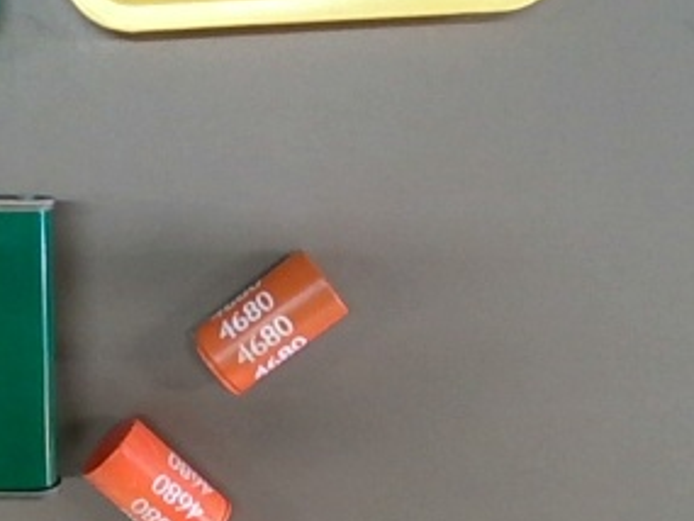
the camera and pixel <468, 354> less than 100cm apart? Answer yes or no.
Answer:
Yes
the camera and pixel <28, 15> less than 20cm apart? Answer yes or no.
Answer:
No
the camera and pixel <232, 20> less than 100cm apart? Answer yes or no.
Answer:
Yes
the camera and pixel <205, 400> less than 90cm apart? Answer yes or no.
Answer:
Yes
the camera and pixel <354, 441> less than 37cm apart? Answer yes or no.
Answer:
No
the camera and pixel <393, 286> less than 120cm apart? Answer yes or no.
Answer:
Yes
